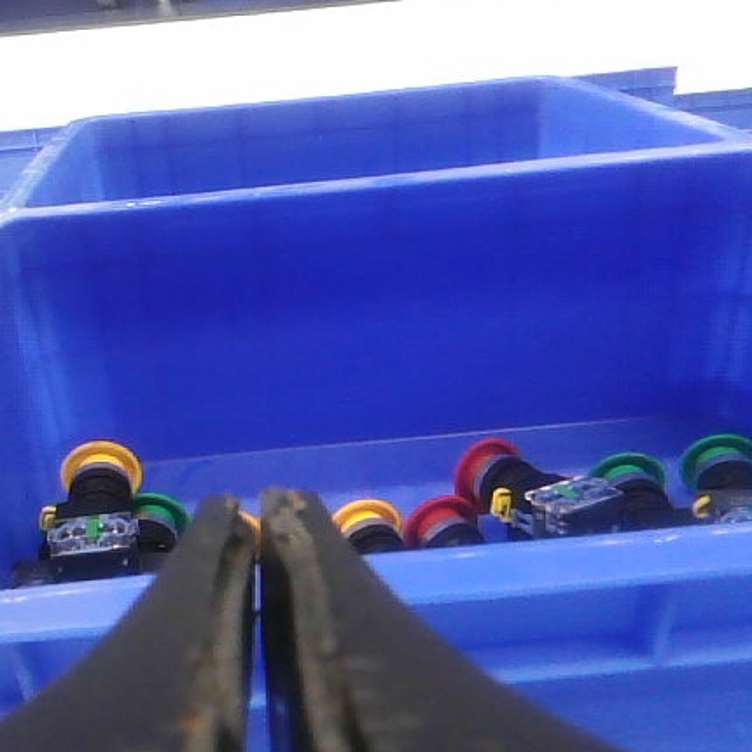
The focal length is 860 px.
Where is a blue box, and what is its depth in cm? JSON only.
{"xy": [207, 149], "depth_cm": 77.3}
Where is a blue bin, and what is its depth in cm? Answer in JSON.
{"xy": [315, 336], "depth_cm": 48.9}
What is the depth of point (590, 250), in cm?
47.4
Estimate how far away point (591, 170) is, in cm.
45.5
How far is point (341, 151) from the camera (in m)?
0.776
